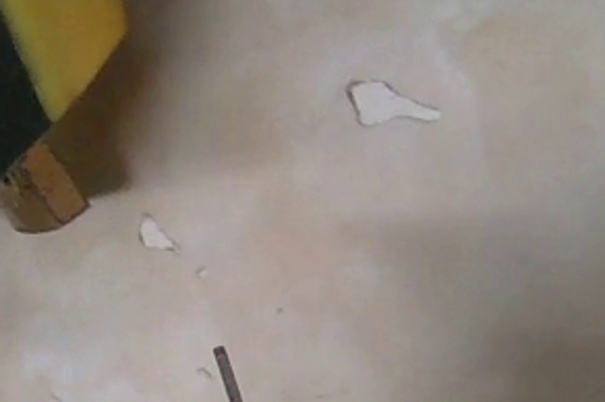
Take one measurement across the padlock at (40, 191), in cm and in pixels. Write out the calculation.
Physical span ≈ 1.4 cm
Edge pixels: (8, 214), (68, 172)
Span in pixels = √((68 - 8)² + (214 - 172)²) = 73 px
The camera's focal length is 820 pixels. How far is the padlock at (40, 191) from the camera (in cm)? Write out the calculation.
Distance = focal length × physical span / span in pixels = 820 × 1.4 / 73 = 15.7 cm
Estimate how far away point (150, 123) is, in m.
0.156
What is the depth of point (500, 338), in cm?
11.0
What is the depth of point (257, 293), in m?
0.137
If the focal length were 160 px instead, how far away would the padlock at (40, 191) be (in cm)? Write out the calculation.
Distance = focal length × physical span / span in pixels = 160 × 1.4 / 73 = 3.1 cm
